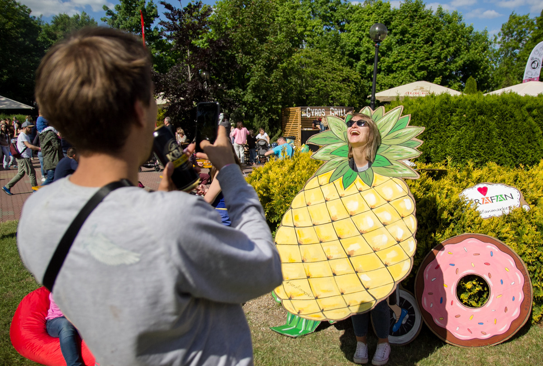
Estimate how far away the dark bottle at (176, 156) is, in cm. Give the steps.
Edge pixels: (155, 129), (192, 189)
Real size ≈ 20.7 cm
Size in pixels = √((192 − 155)² + (189 − 129)²) = 70 px
Focal length ≈ 350 px
Distance = focal length × real size ÷ size in pixels = 350 × 20.7 ÷ 70 = 103.5 cm
